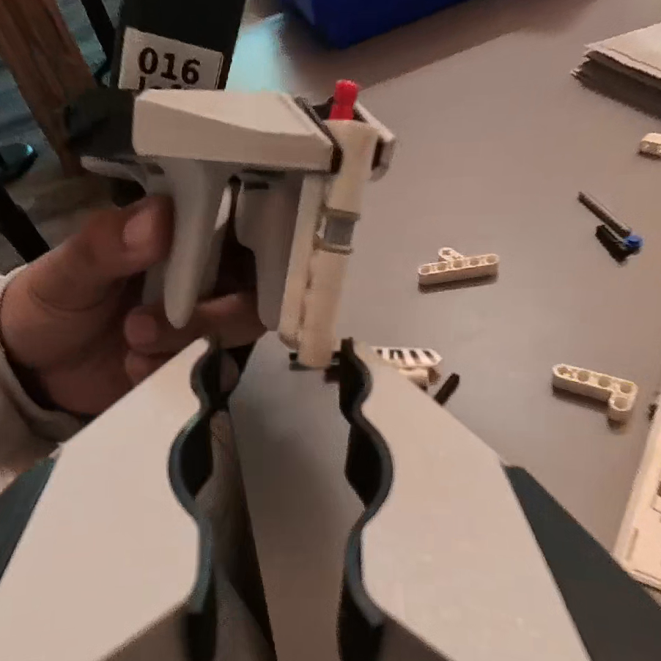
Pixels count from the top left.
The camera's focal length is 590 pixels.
Pixel (57, 366) or pixel (335, 119): which one is nearer the camera? Answer: pixel (335, 119)
From the camera's point of view, is pixel (613, 117) more than 7 in away? Return a boolean. Answer: true
distance camera pixel (272, 385)
(in inches) Digits only. Answer: 11.4
Give the depth of pixel (133, 9) relative to the camera. (in inches) Digits only. Answer: 9.0
Who's farther from the camera here, pixel (555, 36) or pixel (133, 350)? Answer: pixel (555, 36)
Say how far pixel (272, 385) is from pixel (613, 117). (in inches) Digits only. Answer: 10.4
